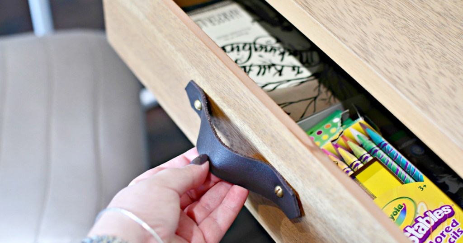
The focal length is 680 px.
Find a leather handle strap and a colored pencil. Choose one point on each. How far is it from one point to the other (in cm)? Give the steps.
Leather handle strap: pixel (238, 162), depth: about 55.1 cm
Colored pencil: pixel (384, 159), depth: about 61.3 cm
Gap across the image: about 13.2 cm
Depth gap = 61.3 - 55.1 = 6.2 cm
Total distance = sqrt(gap across the image^2 + depth gap^2) = sqrt(13.2^2 + 6.2^2) = 14.6 cm
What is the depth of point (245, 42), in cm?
75.6
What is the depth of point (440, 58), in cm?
52.0
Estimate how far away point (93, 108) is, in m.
0.789
